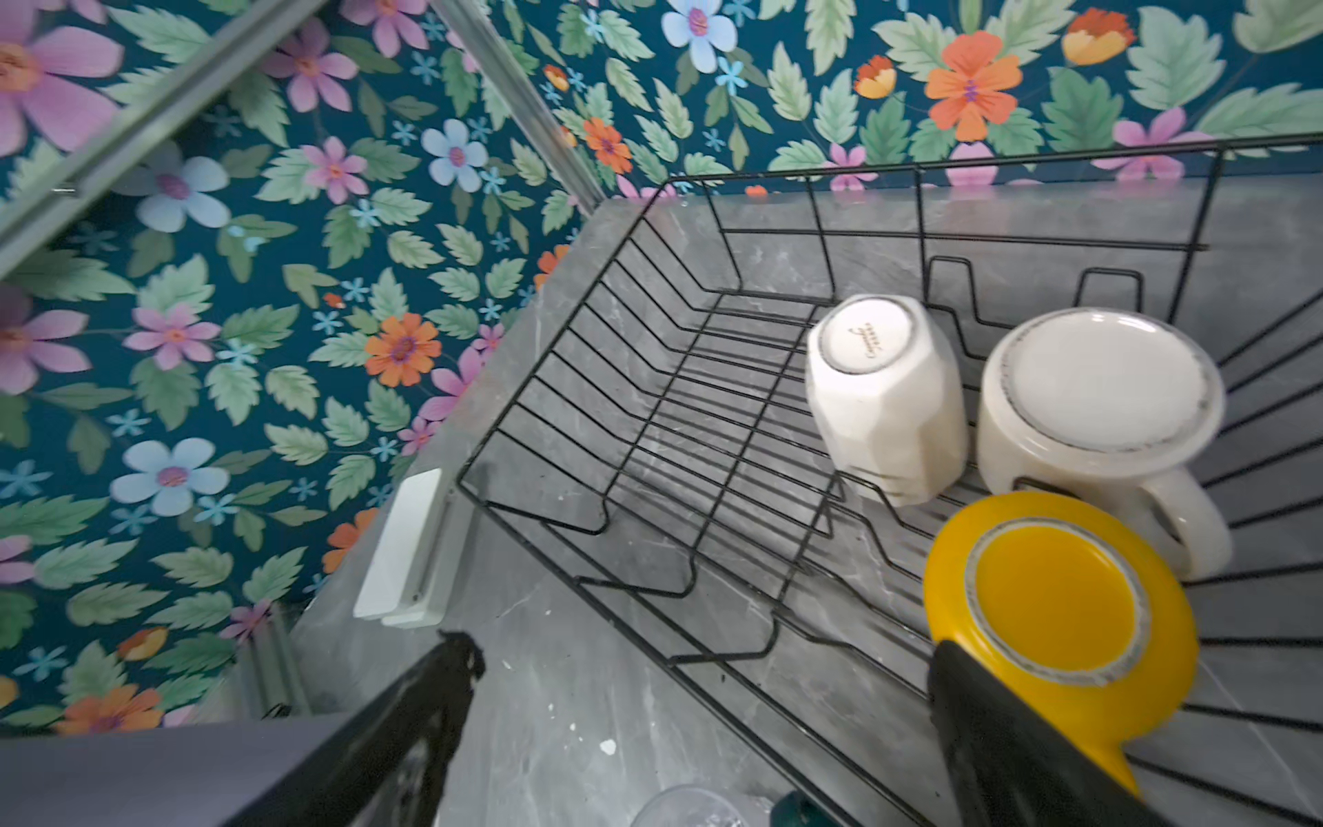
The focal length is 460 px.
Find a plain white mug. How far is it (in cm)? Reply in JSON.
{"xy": [879, 374], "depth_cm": 21.7}
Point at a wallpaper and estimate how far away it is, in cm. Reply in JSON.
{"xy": [250, 334], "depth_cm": 55.7}
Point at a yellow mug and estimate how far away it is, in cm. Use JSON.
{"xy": [1049, 590], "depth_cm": 16.1}
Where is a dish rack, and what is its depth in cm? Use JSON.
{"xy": [691, 512], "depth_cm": 38.7}
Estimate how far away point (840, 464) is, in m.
0.283
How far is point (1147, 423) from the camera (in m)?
0.187
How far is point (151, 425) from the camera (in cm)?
51.6
